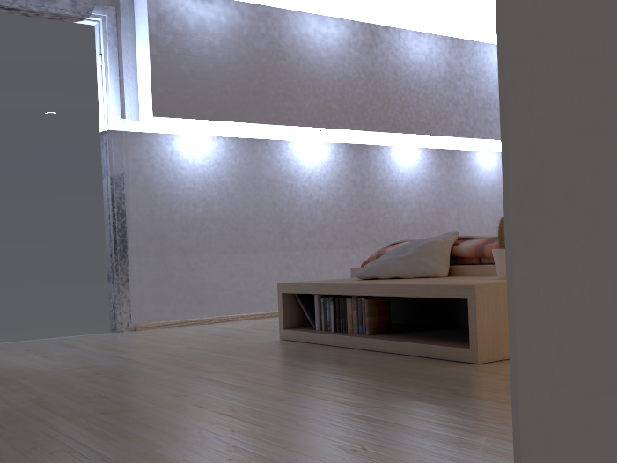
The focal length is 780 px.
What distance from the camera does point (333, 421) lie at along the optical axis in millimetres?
2072

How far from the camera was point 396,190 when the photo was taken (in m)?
6.41

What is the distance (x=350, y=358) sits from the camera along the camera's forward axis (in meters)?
3.29

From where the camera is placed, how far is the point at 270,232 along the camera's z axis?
226 inches

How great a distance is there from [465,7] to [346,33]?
3.59 feet

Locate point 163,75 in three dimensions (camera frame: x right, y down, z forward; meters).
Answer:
(-0.93, -1.00, 5.13)

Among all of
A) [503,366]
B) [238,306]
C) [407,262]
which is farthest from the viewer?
[238,306]

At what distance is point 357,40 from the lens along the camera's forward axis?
5.99m

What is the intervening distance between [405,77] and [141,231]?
245 centimetres

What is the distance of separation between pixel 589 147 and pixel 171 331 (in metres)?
4.13

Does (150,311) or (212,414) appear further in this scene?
(150,311)

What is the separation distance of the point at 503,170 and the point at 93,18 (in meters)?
4.56

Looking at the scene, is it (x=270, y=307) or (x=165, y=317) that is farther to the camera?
(x=270, y=307)

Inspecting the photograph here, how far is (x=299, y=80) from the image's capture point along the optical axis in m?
5.69

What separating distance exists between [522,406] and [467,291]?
1954 millimetres

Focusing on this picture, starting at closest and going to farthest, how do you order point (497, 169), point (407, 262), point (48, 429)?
1. point (48, 429)
2. point (407, 262)
3. point (497, 169)

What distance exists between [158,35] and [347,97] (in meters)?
1.50

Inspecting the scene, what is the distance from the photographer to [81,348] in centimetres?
426

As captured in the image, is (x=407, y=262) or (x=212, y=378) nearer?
(x=212, y=378)

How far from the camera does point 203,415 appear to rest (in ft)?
7.39

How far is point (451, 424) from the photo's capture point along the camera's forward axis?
1.95 meters

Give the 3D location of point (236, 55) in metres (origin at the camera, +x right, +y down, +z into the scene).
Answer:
(-0.49, -1.20, 5.42)

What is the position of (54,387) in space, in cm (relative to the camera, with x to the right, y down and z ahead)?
(-94, 58, 292)
